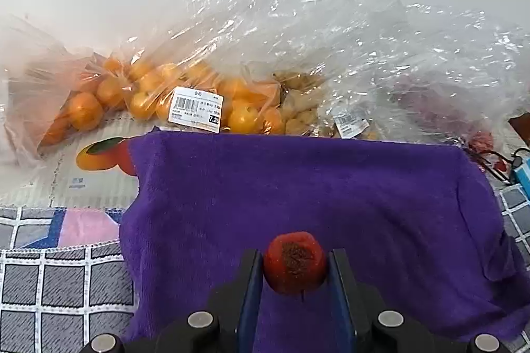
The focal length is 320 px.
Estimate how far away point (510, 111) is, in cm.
43.4
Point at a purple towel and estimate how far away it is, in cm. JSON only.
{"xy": [309, 201], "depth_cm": 28.9}
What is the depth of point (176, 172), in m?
0.243
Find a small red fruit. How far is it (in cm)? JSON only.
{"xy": [295, 268], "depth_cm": 10.8}
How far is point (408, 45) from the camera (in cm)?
28.6
